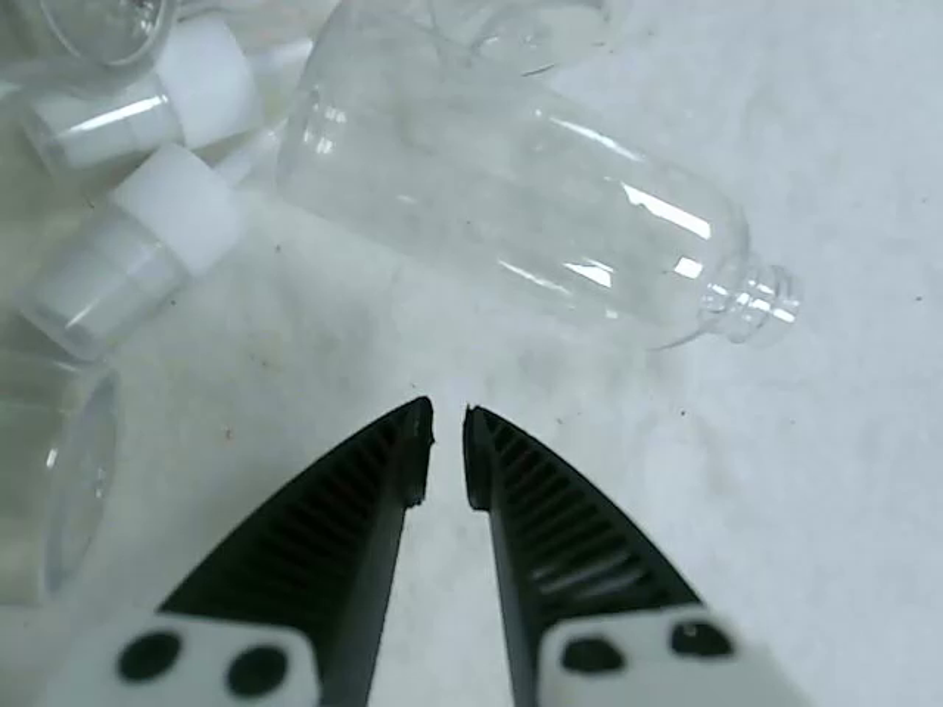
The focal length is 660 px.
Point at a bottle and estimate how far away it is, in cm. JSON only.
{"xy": [444, 155], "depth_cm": 16.9}
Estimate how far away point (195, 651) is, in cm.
7.3
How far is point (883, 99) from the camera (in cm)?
21.0
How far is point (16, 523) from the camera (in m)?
0.137
